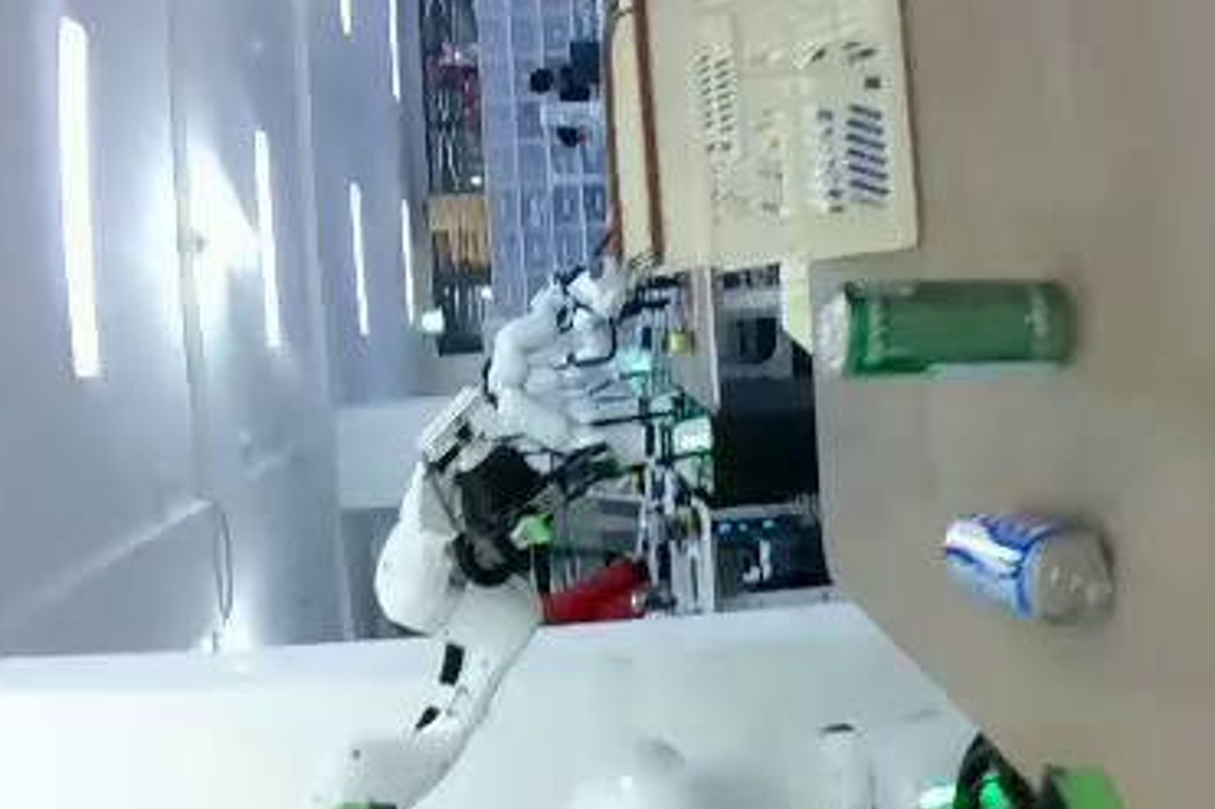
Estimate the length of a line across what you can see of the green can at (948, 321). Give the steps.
True size ≈ 4.6 cm
Endpoints: (948, 283), (948, 368)
Apparent size = 368 - 283 = 85 px
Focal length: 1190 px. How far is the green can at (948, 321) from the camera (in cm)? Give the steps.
Depth = focal length * true size / apparent size = 1190 * 4.6 / 85 = 64.4 cm
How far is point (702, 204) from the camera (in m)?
0.813
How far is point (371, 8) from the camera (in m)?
5.395
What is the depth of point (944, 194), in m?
0.851
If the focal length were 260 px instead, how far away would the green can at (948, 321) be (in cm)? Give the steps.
Depth = focal length * true size / apparent size = 260 * 4.6 / 85 = 14.1 cm
